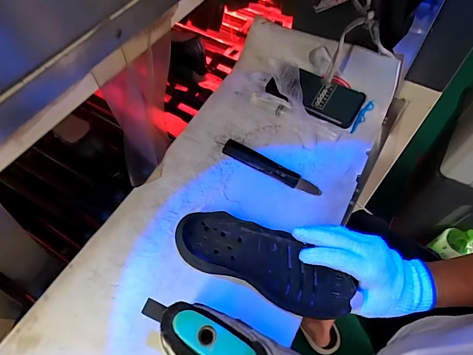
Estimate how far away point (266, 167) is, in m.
0.530
